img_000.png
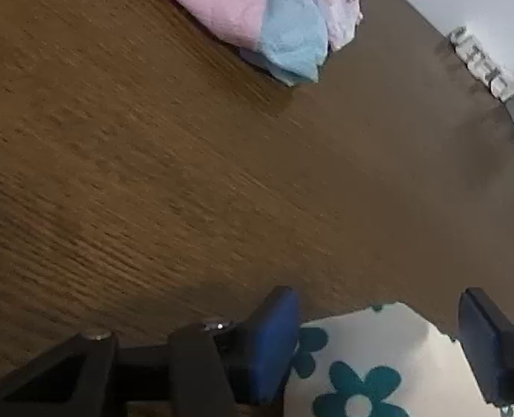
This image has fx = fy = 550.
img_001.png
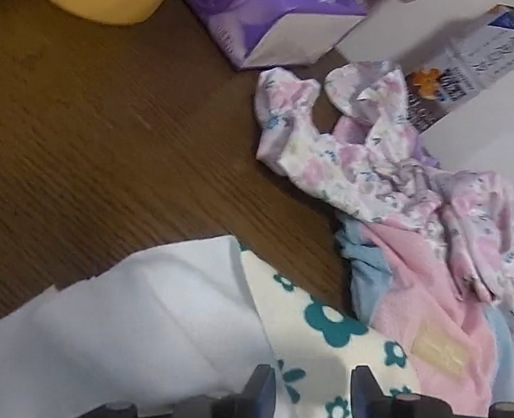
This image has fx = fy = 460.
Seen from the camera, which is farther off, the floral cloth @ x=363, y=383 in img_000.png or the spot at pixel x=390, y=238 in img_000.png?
The spot at pixel x=390, y=238 in img_000.png is more distant.
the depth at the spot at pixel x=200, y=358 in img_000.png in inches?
3.6 inches from the camera.
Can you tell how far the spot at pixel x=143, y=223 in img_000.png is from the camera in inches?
Its depth is about 7.7 inches.
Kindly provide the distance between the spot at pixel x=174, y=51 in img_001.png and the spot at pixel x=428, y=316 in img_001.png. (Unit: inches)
About 8.2 inches, straight-line.
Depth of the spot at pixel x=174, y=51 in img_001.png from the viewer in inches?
I'd say 10.2 inches.
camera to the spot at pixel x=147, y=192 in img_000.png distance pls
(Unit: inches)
It's roughly 8.0 inches from the lens.
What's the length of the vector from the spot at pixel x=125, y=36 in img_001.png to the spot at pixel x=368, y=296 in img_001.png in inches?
It's about 7.6 inches.
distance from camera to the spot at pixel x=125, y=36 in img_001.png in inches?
Estimated at 9.3 inches.
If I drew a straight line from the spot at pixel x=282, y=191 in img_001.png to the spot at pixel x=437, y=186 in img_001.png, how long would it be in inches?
The distance is about 5.0 inches.
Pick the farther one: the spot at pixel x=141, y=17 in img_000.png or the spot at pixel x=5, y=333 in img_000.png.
It would be the spot at pixel x=141, y=17 in img_000.png.
